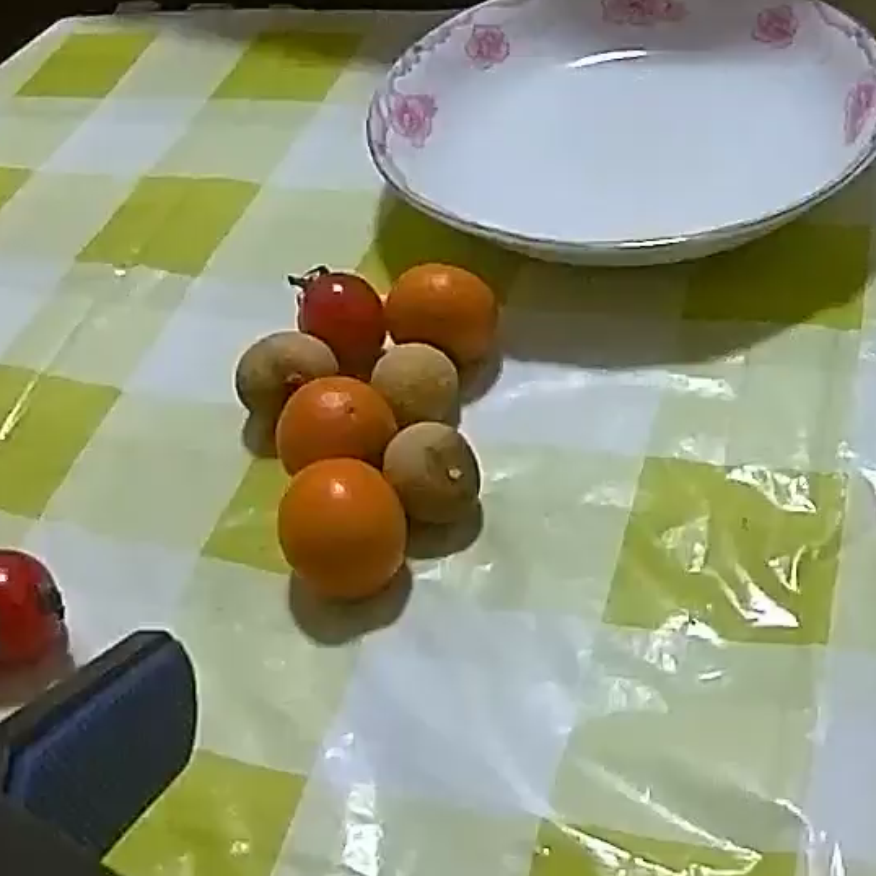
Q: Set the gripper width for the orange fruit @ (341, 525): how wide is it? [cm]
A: around 3.2 cm
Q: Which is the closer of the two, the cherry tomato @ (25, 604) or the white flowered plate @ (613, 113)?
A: the cherry tomato
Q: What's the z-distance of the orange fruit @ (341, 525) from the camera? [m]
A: around 0.282 m
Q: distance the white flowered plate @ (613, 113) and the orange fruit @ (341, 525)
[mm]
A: around 210 mm
